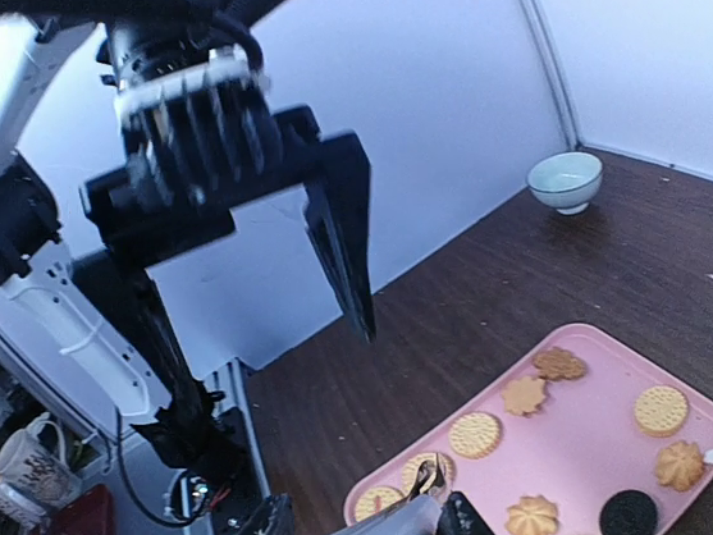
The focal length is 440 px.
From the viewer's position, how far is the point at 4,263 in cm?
27.4

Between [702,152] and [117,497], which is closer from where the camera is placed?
[702,152]

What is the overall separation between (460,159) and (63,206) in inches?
23.95

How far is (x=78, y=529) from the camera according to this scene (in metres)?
0.478

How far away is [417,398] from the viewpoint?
45.2 cm

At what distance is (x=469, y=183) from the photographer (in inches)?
27.53

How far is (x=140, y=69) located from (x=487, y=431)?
1.242 feet

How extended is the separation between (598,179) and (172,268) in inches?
23.90

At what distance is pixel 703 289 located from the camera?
35.8 centimetres

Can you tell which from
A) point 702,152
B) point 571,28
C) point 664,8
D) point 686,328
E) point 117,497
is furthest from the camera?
point 571,28

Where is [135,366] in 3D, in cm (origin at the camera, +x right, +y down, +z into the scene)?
(-20.8, 9.3, 36.5)

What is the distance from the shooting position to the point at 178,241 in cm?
19.8

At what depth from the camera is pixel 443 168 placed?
0.675 metres

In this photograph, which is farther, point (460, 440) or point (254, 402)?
point (254, 402)

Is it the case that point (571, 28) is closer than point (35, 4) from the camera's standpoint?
No

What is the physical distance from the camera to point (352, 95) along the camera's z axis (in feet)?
1.931

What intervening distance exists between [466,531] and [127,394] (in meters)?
0.389

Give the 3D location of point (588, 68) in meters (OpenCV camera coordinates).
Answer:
(0.383, -0.331, 0.599)

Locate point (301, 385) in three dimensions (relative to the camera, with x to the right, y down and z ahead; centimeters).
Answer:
(-7.3, 15.6, 55.6)

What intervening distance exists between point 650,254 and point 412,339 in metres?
0.314

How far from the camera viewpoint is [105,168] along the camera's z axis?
516 mm

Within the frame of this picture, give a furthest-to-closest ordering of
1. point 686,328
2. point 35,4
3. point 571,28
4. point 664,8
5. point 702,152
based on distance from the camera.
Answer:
point 571,28 > point 702,152 > point 664,8 > point 686,328 > point 35,4

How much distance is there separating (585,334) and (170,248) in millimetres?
388
